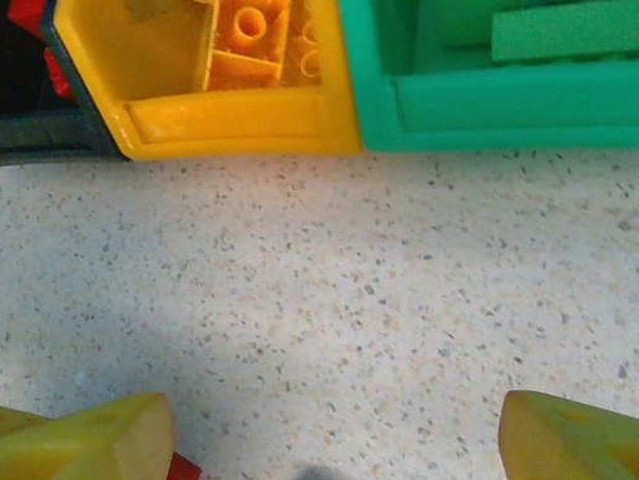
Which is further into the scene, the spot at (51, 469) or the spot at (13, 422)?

spot at (13, 422)

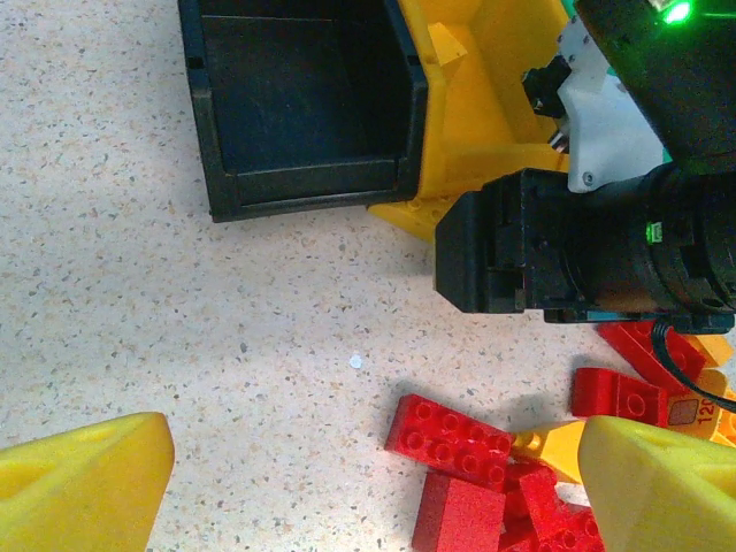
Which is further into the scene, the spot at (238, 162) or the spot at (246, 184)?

spot at (238, 162)

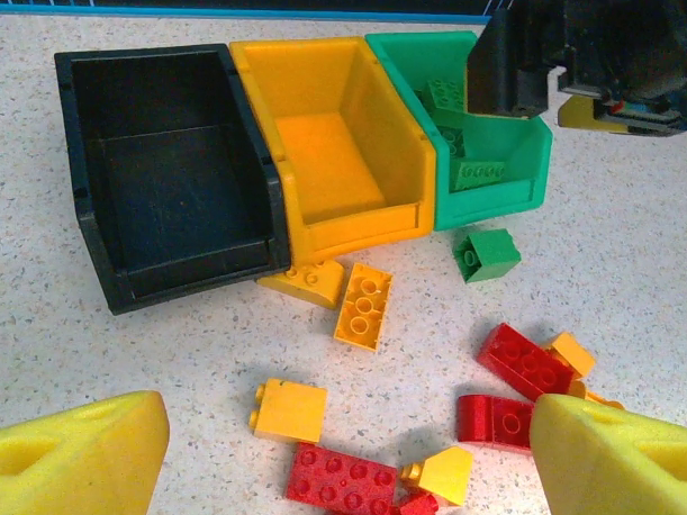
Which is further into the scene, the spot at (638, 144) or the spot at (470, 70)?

spot at (638, 144)

